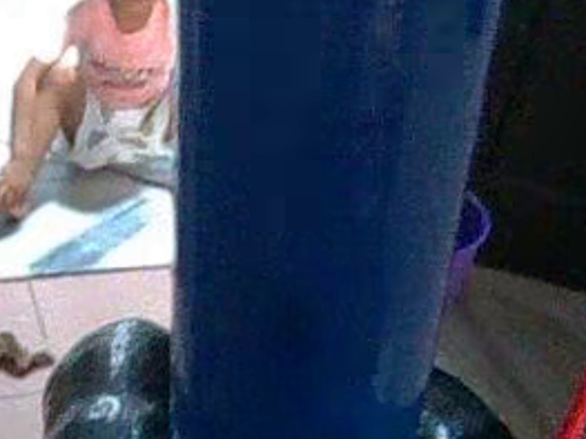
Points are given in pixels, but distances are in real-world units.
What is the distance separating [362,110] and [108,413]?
0.105 ft

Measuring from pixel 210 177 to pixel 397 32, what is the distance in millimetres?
14

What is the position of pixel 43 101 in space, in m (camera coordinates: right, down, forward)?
(-0.408, -0.192, 1.467)

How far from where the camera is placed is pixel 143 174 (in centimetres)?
165.0

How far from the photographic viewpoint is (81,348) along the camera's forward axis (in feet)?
0.287

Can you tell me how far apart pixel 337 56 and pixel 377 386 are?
0.070 feet

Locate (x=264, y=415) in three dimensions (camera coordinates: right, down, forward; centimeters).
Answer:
(-0.2, 1.3, 5.9)

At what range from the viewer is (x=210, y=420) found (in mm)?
61

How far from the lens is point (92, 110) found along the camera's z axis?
1588 millimetres

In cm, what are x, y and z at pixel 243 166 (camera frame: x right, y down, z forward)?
(-0.3, -0.3, 5.7)

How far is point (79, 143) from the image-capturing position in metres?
1.597

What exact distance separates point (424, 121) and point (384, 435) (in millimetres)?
21

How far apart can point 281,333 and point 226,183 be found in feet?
0.033

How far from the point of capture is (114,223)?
1500 mm

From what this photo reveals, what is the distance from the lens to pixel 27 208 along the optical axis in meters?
1.475

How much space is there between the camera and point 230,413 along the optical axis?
0.197 feet

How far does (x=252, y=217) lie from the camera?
5.7 centimetres
